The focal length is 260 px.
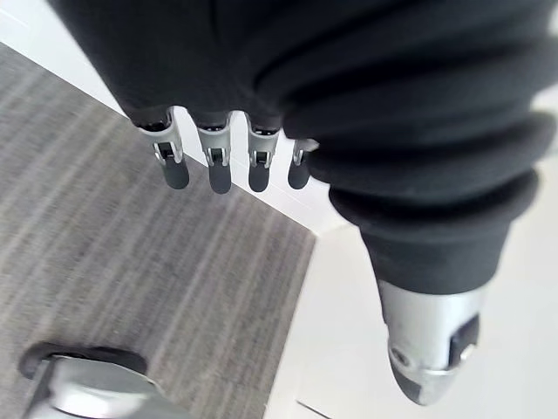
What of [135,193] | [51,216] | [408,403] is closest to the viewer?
[408,403]

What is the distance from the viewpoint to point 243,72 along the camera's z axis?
0.07 metres

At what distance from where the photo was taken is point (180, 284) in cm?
57.6

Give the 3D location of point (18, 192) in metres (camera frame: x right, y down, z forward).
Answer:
(-0.485, -0.044, 0.478)

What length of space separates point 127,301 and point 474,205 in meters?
0.61

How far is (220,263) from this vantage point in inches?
24.69

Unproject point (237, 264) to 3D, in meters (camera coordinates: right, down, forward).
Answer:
(-0.118, 0.117, 0.646)

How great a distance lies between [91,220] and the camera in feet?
1.72

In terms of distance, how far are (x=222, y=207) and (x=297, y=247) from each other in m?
0.23

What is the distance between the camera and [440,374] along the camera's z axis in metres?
0.09

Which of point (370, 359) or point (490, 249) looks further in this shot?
point (370, 359)

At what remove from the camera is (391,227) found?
0.218ft

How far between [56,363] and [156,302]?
259 millimetres

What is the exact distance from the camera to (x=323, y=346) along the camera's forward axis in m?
0.54

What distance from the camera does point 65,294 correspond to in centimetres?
47.9

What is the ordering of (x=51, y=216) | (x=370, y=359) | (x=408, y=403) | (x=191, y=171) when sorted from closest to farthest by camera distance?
(x=408, y=403) < (x=370, y=359) < (x=51, y=216) < (x=191, y=171)

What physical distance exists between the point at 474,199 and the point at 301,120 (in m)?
0.04

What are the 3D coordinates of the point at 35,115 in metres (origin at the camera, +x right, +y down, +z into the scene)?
(-0.488, -0.197, 0.514)

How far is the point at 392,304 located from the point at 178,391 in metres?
0.60

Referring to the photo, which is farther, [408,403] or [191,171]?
[191,171]

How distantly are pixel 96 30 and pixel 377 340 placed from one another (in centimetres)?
49.5

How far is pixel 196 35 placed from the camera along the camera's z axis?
61 millimetres
